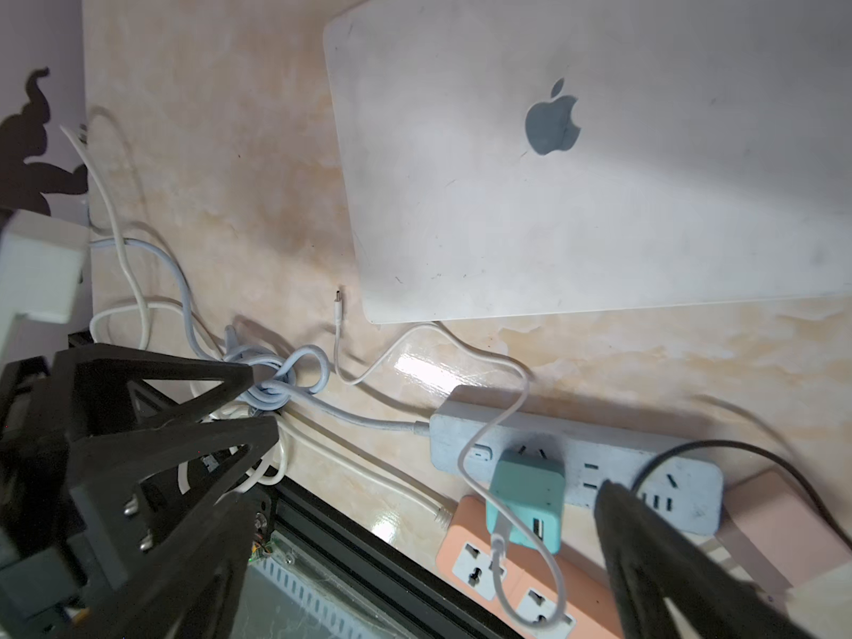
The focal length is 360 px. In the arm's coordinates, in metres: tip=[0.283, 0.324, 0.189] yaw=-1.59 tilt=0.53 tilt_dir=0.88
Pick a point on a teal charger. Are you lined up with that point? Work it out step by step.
Teal charger: pixel (528, 480)
Where the gripper would land: (531, 355)
Offset right in the image ≈ 0.009 m
Offset up in the image ≈ -0.059 m
Image right, in the arm's axes = (cos(yaw), sin(yaw)) = (cos(-1.59), sin(-1.59)) = (-0.019, -1.000)
Image up, in the arm's axes = (-sin(yaw), cos(yaw)) = (1.000, -0.019)
Move = offset right × image right + offset up × image up = 0.009 × (-0.019, -1.000) + (-0.059) × (1.000, -0.019) = (-0.059, -0.008) m
Goal = tip + move = (0.283, 0.324) + (-0.059, -0.008) = (0.224, 0.316) m
Length of the move = √((-0.059)² + (-0.008)²) = 0.060 m
Lined up (within 0.02 m)? 0.060 ≥ 0.02, so no
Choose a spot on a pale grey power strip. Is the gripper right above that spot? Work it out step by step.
Pale grey power strip: pixel (603, 453)
Where the gripper would land: (531, 355)
Offset right in the image ≈ 0.049 m
Offset up in the image ≈ -0.047 m
Image right, in the arm's axes = (cos(yaw), sin(yaw)) = (cos(-1.59), sin(-1.59)) = (-0.019, -1.000)
Image up, in the arm's axes = (-sin(yaw), cos(yaw)) = (1.000, -0.019)
Move = offset right × image right + offset up × image up = 0.049 × (-0.019, -1.000) + (-0.047) × (1.000, -0.019) = (-0.048, -0.048) m
Goal = tip + move = (0.283, 0.324) + (-0.048, -0.048) = (0.235, 0.276) m
Length of the move = √((-0.048)² + (-0.048)²) = 0.068 m
Lined up (within 0.02 m)? 0.068 ≥ 0.02, so no
